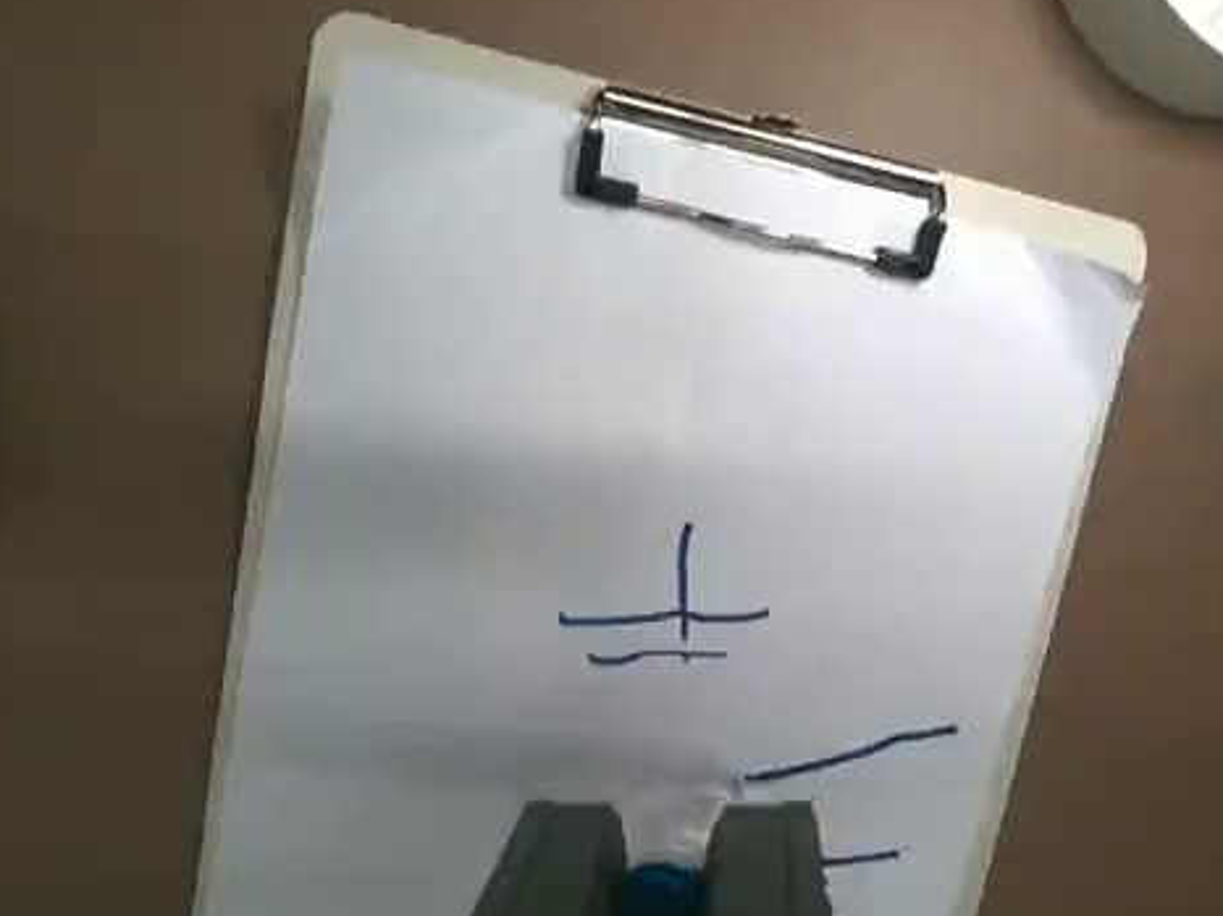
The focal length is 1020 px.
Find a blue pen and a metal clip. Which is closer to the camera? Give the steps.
Blue pen: at (660, 909), depth ≈ 13.2 cm
Metal clip: at (762, 185), depth ≈ 25.6 cm
Compare the depths: 13.2 < 25.6
Answer: blue pen
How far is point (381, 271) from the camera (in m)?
0.246
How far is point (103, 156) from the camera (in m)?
0.233
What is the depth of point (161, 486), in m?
0.248
